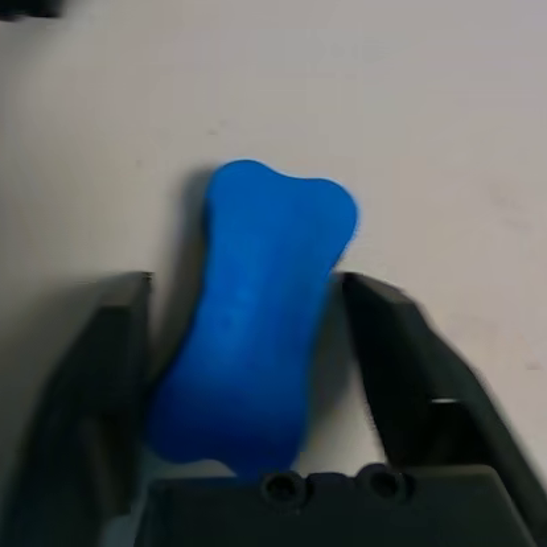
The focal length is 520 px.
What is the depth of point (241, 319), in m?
0.126
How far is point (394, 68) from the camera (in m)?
0.160
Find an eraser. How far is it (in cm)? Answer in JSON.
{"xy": [251, 316], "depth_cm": 12.7}
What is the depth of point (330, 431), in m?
0.163
